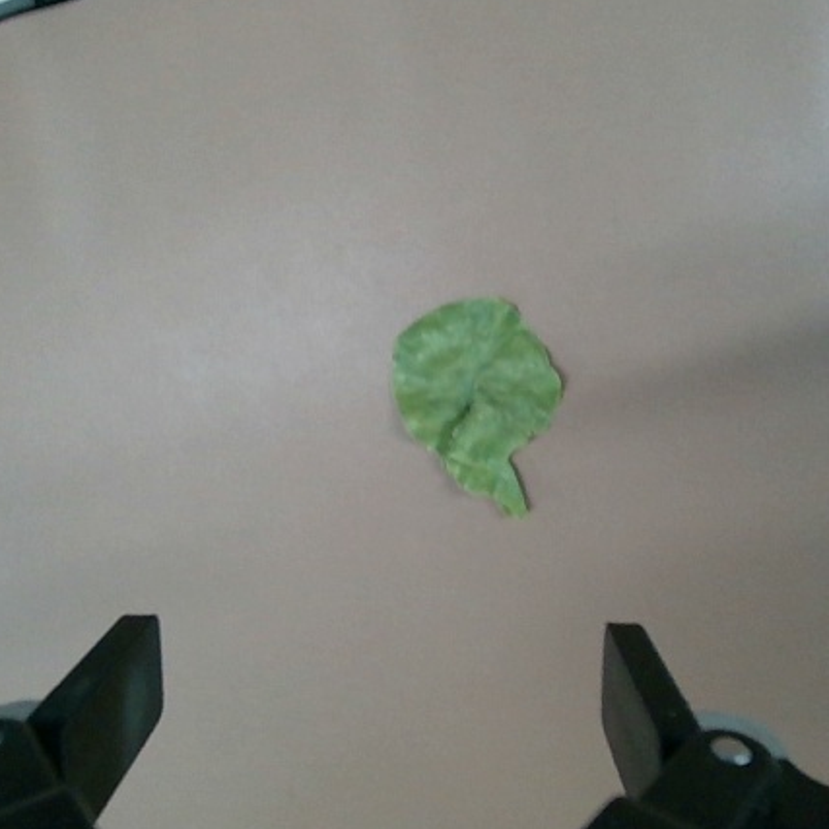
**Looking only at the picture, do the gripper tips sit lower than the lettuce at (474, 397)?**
Yes.

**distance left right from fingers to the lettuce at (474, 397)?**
Measured sideways from the fingers, the position of the lettuce at (474, 397) is 0.039 m to the right.

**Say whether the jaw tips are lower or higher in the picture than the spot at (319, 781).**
The jaw tips are higher in the picture.

